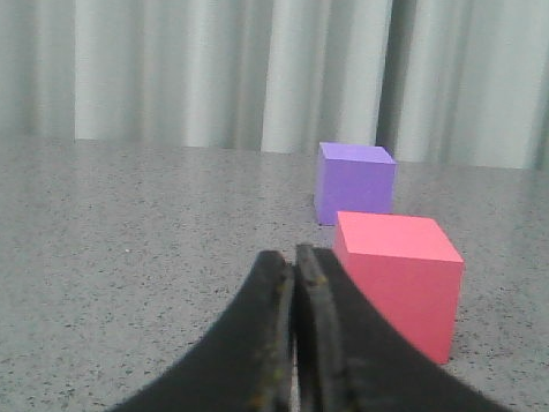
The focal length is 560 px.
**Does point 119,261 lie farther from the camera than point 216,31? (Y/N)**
N.

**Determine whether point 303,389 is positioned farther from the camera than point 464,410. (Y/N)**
Y.

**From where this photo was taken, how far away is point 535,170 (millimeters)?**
Around 736 mm.

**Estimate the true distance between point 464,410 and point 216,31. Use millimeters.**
Around 665 mm.

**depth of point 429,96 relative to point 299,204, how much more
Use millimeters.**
Around 176 mm.

